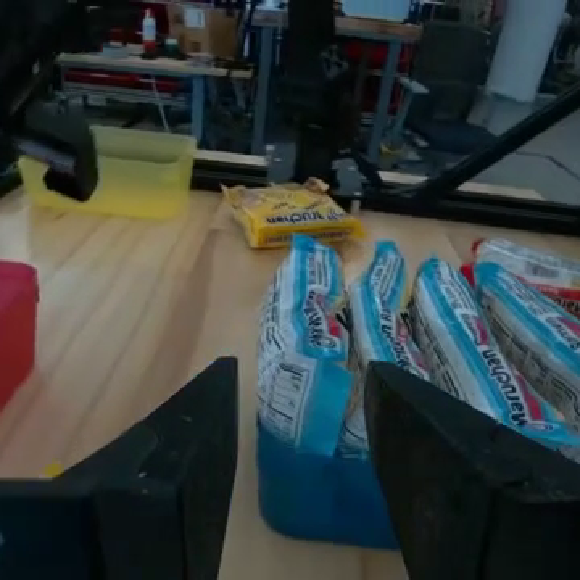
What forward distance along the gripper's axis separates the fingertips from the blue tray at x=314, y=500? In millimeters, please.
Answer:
It's 91 millimeters.
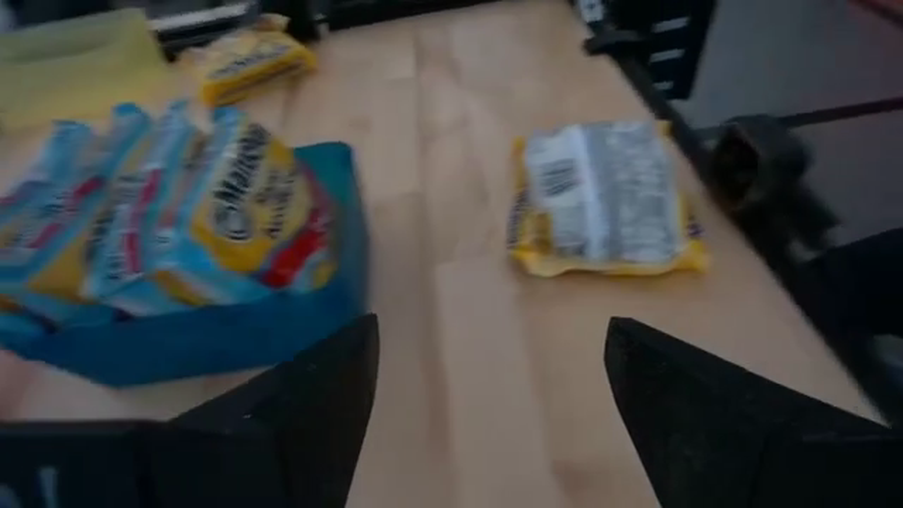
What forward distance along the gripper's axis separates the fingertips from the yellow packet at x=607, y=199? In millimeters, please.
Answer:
It's 174 millimeters.
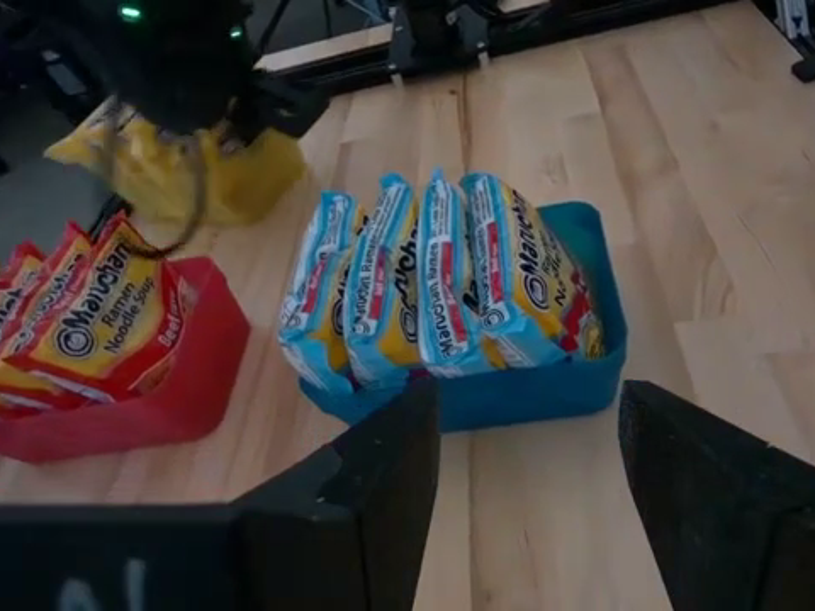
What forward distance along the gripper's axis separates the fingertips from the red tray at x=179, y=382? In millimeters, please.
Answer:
It's 225 millimeters.
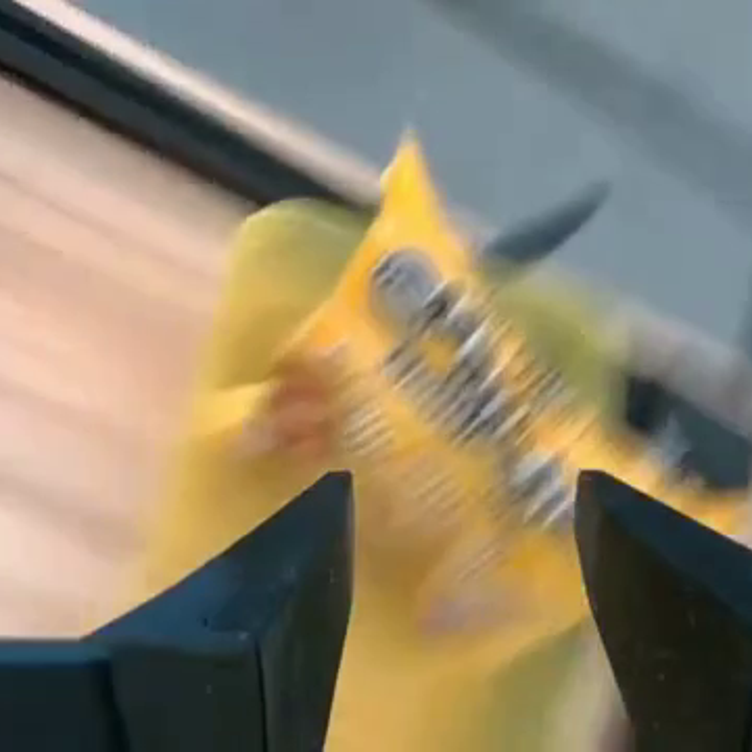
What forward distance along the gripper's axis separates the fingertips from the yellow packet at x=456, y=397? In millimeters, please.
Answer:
It's 92 millimeters.
